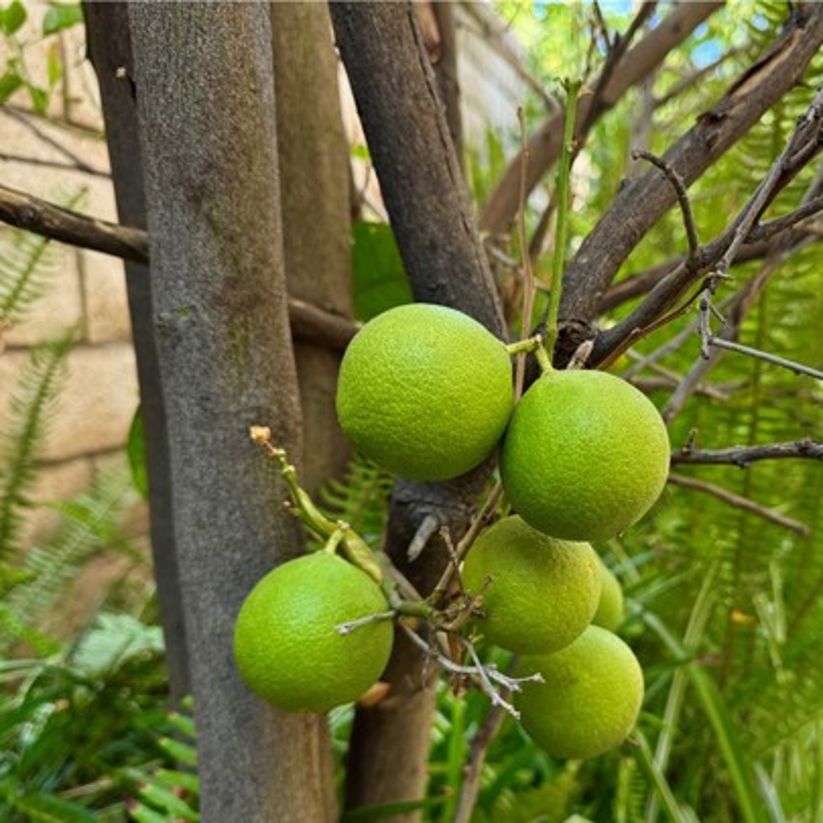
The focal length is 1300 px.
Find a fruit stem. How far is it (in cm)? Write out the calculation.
Location: (561, 216)
Opposite edges: (549, 360), (574, 78)
Size in the image = √((574 - 549)² + (360 - 78)²) = 283 px
Actual size ≈ 10.5 cm
Distance = focal length × actual size / size in the image = 1300 × 10.5 / 283 = 48.2 cm
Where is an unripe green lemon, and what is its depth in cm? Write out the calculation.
Location: (425, 393)
Opposite edges: (350, 342), (496, 439)
Size in the image = √((496 - 350)² + (439 - 342)²) = 175 px
Actual size ≈ 6.5 cm
Distance = focal length × actual size / size in the image = 1300 × 6.5 / 175 = 48.3 cm
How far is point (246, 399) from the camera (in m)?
0.594
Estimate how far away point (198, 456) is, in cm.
60.0
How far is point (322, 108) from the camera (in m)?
0.696
